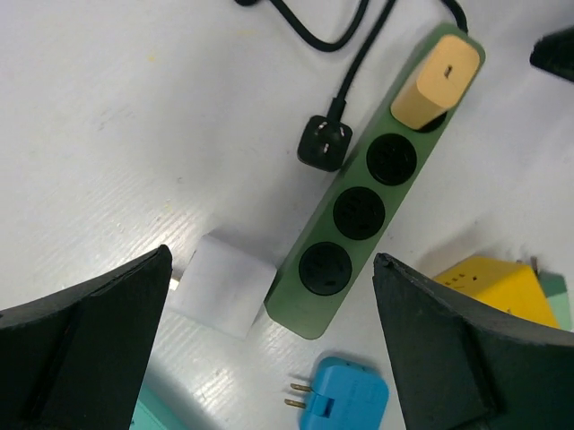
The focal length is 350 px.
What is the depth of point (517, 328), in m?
0.07
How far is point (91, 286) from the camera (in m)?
0.10
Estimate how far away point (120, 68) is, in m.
0.25
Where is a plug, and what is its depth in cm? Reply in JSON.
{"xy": [347, 394], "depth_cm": 25.5}
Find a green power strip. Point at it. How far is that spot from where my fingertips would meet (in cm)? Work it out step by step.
Where the fingertips would meet: at (271, 259), depth ≈ 14.9 cm
Green power strip: at (317, 273), depth ≈ 23.8 cm
Ahead = object depth - fingertip depth = 23.8 - 14.9 = 8.9 cm
Right of the fingertips ≈ 2.8 cm
Down from the fingertips ≈ 2.1 cm
Total distance = √(ahead² + right² + down²) = √(8.9² + 2.8² + 2.1²) = 9.6 cm
